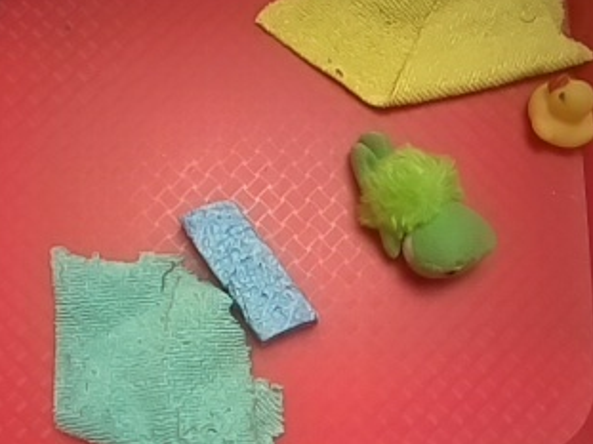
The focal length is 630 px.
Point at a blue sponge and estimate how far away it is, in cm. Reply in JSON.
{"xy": [250, 269], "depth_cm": 29.8}
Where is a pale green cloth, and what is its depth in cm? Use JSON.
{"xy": [157, 366], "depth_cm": 29.2}
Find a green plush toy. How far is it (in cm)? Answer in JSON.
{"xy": [418, 204], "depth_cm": 28.6}
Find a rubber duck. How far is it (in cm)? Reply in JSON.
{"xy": [559, 109], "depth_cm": 30.3}
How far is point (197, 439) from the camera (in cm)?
28.3
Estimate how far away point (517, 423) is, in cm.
30.3
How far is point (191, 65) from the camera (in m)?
0.322
